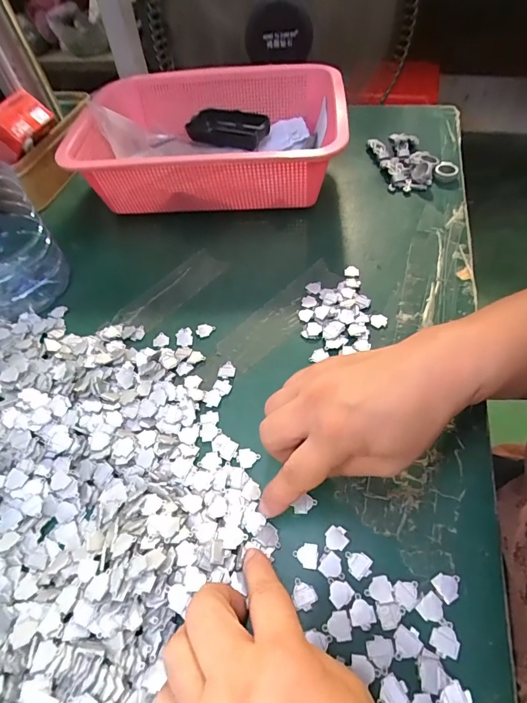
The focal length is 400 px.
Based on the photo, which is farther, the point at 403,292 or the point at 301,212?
the point at 301,212

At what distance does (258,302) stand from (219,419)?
126 millimetres

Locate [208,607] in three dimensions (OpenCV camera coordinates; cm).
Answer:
(-2.6, 12.2, 19.0)

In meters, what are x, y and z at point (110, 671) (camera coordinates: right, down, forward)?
(-0.080, 0.168, 0.209)

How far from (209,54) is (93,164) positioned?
1.169 feet

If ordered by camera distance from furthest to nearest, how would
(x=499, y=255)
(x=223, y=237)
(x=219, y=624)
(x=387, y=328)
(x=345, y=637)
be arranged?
(x=499, y=255) → (x=223, y=237) → (x=387, y=328) → (x=345, y=637) → (x=219, y=624)

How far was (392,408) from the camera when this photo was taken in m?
0.210

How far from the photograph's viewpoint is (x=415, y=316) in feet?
1.159

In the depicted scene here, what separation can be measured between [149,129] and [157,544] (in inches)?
20.90

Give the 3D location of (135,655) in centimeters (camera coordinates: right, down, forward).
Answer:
(-6.9, 16.3, 21.4)

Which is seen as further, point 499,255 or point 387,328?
point 499,255

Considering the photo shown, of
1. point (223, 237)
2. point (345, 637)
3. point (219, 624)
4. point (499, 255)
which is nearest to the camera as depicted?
point (219, 624)

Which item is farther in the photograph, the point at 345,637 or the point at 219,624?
the point at 345,637

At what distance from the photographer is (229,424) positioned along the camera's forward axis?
0.302 meters

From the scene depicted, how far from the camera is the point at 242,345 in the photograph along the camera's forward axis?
1.145ft

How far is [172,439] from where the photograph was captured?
292mm

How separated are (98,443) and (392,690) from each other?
0.751ft

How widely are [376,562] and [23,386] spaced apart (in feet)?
0.930

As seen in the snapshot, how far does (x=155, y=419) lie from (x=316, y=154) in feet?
0.918

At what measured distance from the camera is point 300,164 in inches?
15.03

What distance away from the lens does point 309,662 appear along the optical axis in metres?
0.168

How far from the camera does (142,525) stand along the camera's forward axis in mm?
244

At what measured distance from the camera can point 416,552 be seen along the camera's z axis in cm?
24.3
